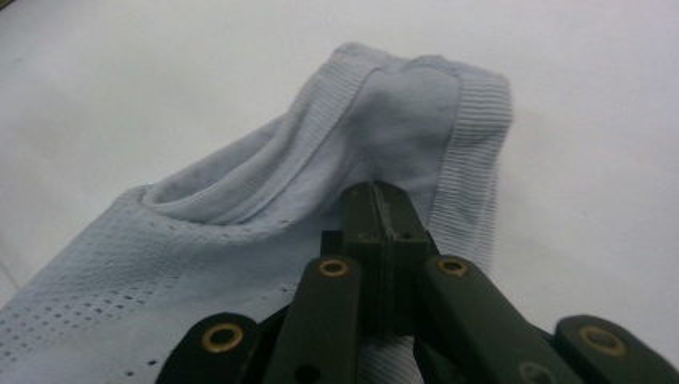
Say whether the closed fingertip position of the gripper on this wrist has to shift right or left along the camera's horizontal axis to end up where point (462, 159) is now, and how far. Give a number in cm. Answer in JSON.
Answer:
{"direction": "right", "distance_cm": 2.4}

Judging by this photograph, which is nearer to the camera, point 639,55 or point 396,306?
point 396,306

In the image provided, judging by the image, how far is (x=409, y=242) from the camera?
7.8 centimetres

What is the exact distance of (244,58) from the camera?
0.17 meters

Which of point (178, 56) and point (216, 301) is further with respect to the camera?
point (178, 56)

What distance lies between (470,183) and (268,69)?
0.11m

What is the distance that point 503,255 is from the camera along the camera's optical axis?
0.11 metres

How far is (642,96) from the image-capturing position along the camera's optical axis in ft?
0.41

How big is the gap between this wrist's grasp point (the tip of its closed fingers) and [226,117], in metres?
0.08

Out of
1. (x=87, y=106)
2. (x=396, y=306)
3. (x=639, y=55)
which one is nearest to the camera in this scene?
(x=396, y=306)

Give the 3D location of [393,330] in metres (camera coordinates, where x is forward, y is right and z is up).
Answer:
(0.079, 0.012, -0.032)

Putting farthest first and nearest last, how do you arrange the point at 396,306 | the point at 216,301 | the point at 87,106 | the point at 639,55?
the point at 87,106, the point at 639,55, the point at 216,301, the point at 396,306

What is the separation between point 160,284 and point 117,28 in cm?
16.6

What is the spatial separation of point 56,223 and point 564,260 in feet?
0.63

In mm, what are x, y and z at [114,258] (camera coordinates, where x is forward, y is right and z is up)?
(93, -60, -18)

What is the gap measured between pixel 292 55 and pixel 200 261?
10.7cm

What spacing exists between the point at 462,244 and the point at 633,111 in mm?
89

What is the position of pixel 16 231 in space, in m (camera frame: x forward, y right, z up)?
(0.146, -0.136, -0.017)

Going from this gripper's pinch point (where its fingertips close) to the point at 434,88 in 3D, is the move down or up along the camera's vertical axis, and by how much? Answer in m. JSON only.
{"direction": "up", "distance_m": 0.032}

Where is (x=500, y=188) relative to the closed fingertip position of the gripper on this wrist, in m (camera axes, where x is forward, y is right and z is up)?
(0.005, 0.046, 0.008)

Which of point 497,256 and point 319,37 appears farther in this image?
point 319,37

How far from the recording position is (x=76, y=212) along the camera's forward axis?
14.5cm

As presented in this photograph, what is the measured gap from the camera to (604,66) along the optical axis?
0.13 m

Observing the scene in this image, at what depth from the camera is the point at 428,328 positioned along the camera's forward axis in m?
0.07

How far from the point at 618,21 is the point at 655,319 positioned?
0.382ft

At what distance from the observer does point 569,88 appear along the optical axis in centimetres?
13.2

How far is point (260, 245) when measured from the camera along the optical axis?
0.10m
